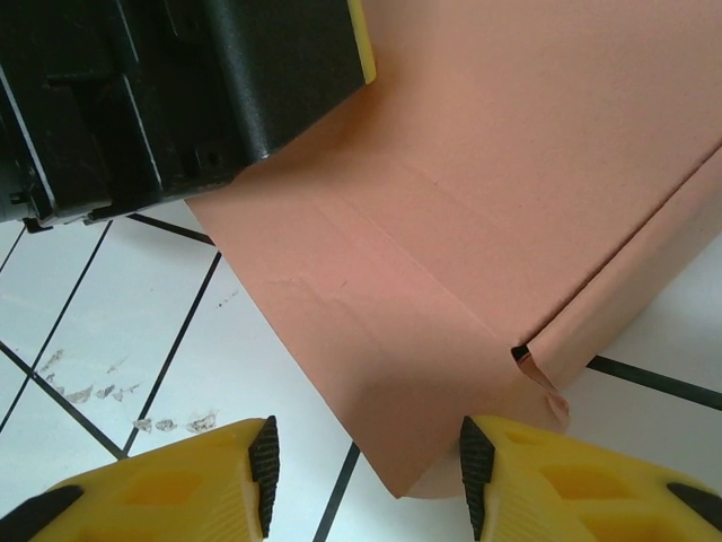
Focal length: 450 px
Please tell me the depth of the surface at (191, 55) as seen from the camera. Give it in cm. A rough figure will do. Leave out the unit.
9
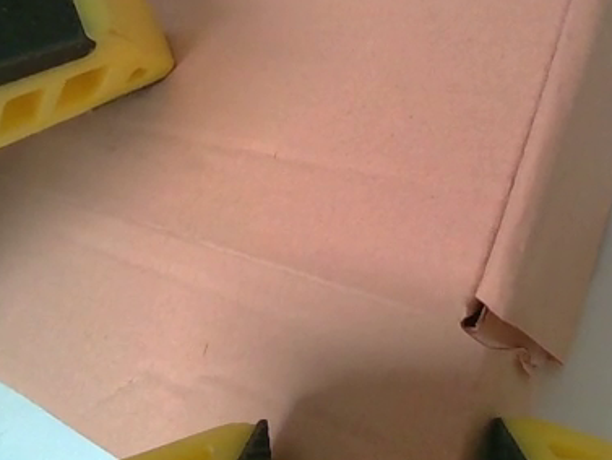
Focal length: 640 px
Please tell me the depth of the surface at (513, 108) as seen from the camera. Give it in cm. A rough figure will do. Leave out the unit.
9
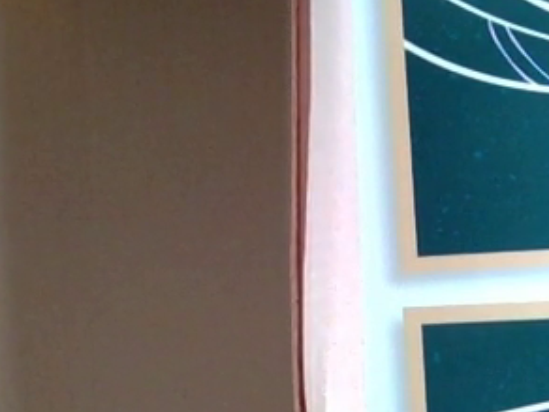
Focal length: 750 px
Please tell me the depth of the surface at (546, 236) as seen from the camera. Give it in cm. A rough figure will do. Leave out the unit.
45
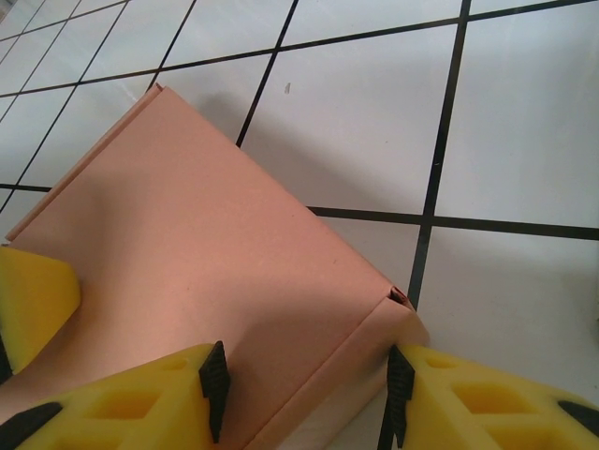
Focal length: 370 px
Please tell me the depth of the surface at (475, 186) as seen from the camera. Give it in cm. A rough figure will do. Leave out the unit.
13
